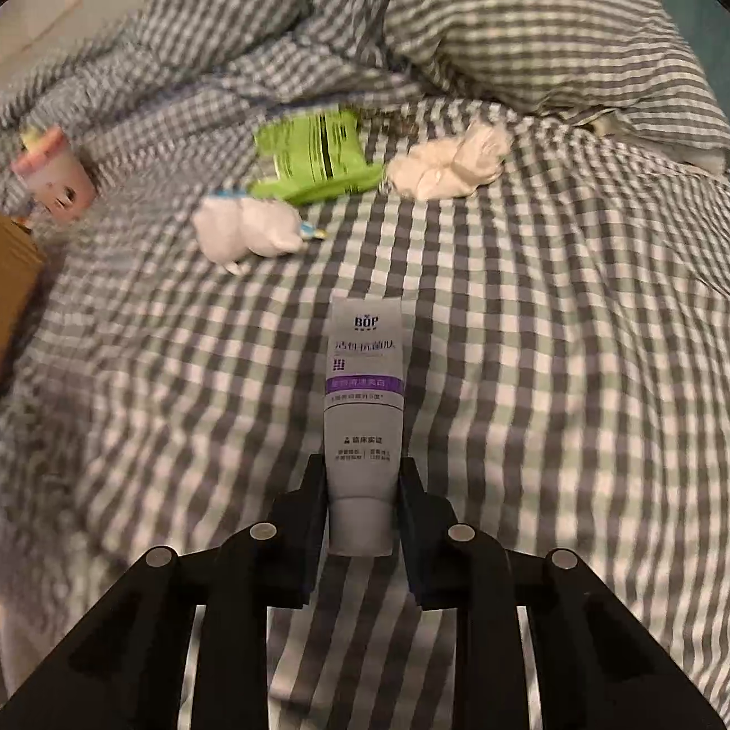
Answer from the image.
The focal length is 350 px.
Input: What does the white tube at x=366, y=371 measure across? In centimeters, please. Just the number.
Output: 2.8
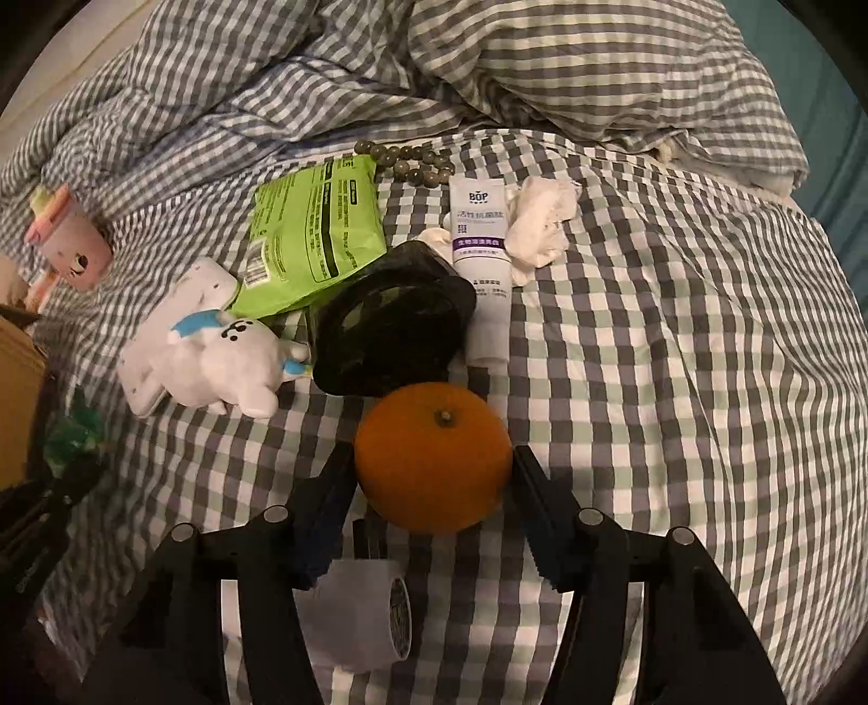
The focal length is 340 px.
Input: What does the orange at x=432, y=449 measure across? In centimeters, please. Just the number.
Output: 5.1
